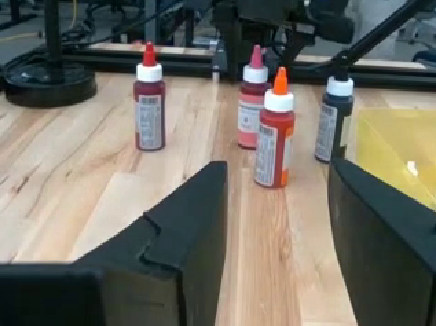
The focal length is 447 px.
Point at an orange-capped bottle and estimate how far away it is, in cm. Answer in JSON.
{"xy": [274, 131], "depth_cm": 42.6}
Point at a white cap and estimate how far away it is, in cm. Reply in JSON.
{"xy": [340, 88], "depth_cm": 47.7}
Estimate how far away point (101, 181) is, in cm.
44.2
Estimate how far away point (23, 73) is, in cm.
63.6
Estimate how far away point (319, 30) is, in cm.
46.5
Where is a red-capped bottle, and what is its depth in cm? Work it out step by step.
Location: (150, 101)
Edge pixels: (150, 41), (150, 150)
Span in the image = 150 − 41 = 109 px
Physical span ≈ 12.2 cm
Distance = focal length × physical span / span in the image = 447 × 12.2 / 109 = 50.0 cm
